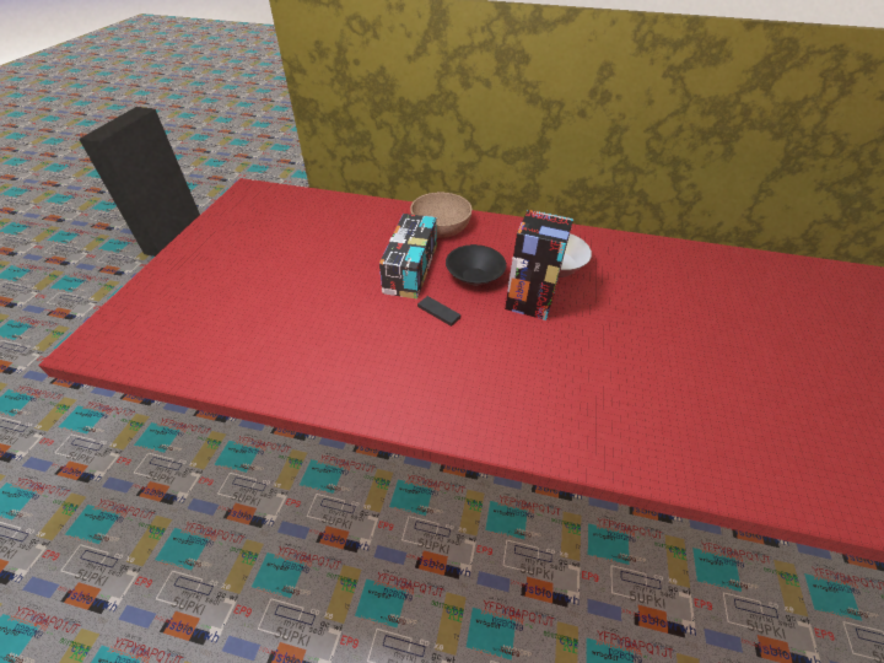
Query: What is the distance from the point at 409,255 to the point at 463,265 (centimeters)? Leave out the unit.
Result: 12
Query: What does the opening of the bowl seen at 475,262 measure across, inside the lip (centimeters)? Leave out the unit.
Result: 10
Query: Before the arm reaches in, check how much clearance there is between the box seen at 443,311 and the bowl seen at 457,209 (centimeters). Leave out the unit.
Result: 15
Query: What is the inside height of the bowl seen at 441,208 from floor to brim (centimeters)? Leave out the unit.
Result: 4
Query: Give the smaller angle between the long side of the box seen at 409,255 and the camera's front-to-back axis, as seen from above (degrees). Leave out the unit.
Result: 11
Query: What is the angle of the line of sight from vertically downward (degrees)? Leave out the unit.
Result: 43
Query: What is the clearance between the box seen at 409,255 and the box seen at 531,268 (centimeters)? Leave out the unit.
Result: 14
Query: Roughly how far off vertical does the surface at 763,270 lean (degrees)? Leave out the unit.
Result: 90
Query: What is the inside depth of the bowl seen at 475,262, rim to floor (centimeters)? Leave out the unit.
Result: 3
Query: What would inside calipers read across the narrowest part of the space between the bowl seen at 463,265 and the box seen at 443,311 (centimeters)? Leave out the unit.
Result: 5
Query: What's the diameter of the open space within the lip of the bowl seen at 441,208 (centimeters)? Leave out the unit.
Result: 11
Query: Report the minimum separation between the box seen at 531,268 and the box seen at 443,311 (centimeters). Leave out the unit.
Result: 7
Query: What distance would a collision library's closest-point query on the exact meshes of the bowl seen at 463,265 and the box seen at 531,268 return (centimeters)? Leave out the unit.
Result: 2
